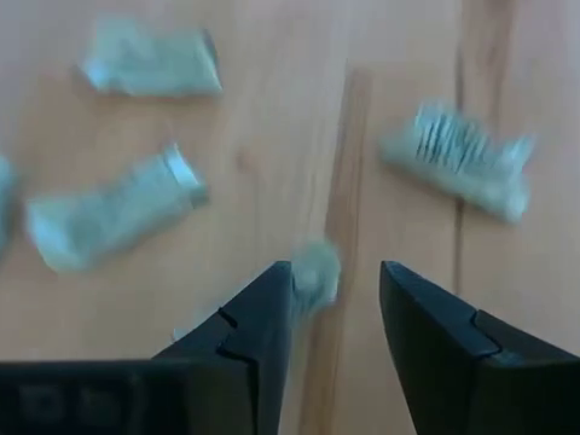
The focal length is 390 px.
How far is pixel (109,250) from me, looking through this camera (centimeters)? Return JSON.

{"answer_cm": 14.2}

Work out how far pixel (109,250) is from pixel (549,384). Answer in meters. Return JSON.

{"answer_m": 0.136}

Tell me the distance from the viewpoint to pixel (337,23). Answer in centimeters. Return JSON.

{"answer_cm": 16.7}

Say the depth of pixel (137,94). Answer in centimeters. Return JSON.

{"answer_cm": 16.6}

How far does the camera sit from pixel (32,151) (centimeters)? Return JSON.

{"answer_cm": 16.1}

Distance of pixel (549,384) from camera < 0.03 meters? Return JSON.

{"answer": false}

